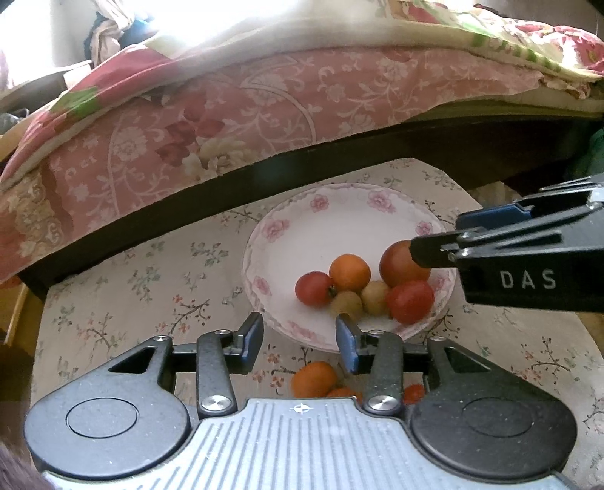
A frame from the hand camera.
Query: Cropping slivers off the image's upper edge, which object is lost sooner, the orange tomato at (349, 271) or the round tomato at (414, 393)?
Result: the orange tomato
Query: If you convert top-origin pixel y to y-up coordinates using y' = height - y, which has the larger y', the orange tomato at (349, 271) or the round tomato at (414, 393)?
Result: the orange tomato
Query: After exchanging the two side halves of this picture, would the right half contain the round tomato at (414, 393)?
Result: no
